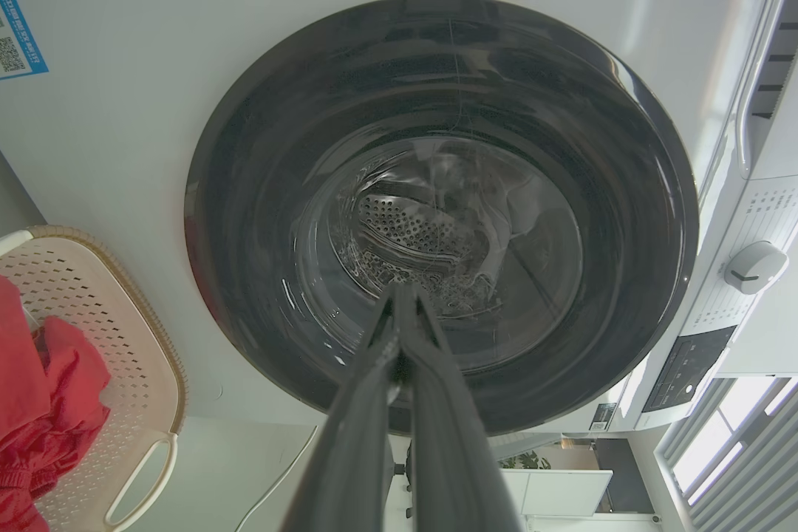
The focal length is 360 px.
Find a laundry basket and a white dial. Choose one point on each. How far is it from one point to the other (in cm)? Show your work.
Laundry basket: pixel (69, 278), depth ≈ 36.1 cm
White dial: pixel (756, 267), depth ≈ 35.3 cm
Difference across the image ≈ 70.8 cm
Depth difference = 36.1 − 35.3 = 0.8 cm
Distance = √(difference across the image² + depth difference²) = √(70.8² + 0.8²) = 70.8 cm
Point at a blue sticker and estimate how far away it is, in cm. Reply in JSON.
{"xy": [10, 50], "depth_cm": 29.5}
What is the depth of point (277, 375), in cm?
44.0
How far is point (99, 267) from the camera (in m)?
0.365
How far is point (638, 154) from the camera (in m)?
0.271
